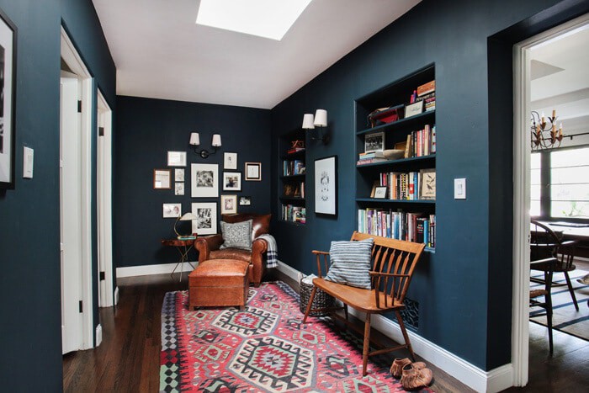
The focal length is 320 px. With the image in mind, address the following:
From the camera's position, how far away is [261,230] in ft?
15.8

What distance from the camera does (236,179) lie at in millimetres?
5375

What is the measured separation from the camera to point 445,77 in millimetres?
2246

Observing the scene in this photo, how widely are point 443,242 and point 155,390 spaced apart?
6.90 feet

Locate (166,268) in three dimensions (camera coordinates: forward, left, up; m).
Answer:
(4.98, 1.97, -1.10)

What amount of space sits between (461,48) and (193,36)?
2.24 m

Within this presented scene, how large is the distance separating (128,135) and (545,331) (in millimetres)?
5480

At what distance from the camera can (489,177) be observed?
1.96 meters

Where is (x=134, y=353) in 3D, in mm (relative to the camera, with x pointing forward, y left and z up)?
(2443, 1208, -1186)

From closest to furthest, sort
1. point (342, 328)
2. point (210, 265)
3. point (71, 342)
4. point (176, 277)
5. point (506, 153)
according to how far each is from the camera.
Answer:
1. point (506, 153)
2. point (71, 342)
3. point (342, 328)
4. point (210, 265)
5. point (176, 277)

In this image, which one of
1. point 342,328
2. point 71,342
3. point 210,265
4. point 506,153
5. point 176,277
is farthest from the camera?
point 176,277

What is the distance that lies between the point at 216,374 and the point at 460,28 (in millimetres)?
2787

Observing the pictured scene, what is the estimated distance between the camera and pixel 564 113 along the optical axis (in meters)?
5.87

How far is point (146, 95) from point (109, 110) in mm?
1518

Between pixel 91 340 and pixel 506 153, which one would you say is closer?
pixel 506 153

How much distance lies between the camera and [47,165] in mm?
1500

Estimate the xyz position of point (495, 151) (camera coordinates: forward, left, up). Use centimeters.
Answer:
(198, -123, 27)

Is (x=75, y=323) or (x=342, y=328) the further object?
(x=342, y=328)

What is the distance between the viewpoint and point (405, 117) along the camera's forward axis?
8.77 ft

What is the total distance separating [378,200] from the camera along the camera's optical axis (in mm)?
2900

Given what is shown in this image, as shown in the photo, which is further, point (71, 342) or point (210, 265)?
point (210, 265)

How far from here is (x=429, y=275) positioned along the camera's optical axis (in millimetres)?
2410

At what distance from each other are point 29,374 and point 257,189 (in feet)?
14.4
